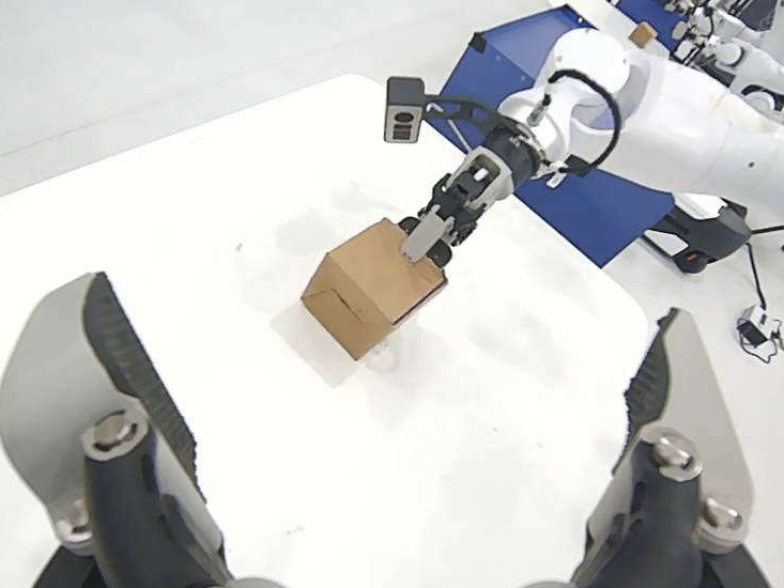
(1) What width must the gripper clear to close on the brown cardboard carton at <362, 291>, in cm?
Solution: about 9.7 cm
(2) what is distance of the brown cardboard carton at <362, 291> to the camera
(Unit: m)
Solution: about 0.432 m
